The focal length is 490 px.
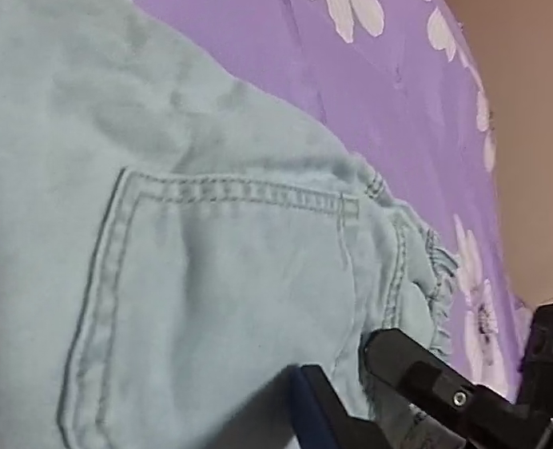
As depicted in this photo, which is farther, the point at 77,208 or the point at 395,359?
the point at 395,359

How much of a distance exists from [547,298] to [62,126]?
1.392 metres

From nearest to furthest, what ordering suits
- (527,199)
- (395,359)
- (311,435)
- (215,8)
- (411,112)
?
1. (311,435)
2. (395,359)
3. (215,8)
4. (411,112)
5. (527,199)

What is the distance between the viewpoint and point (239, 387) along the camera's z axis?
114mm

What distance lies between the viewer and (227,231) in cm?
12.2

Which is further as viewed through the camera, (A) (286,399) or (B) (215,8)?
(B) (215,8)

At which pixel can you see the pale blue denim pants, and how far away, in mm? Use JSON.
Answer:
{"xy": [141, 288], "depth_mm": 99}

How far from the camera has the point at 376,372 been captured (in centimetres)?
16.2

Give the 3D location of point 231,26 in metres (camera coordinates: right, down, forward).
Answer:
(-0.020, -0.102, 0.240)

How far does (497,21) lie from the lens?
1429 mm

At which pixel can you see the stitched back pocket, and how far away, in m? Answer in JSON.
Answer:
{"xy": [220, 359], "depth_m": 0.112}

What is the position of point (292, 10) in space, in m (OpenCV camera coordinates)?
(0.017, -0.153, 0.331)

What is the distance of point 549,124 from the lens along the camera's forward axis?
4.227 ft

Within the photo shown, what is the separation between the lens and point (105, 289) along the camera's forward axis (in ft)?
0.299

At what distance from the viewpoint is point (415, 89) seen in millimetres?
565

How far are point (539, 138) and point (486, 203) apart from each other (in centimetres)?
74.7

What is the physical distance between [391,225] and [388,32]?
420 mm

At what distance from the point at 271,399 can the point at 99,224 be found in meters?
0.063

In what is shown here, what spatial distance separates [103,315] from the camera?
89mm
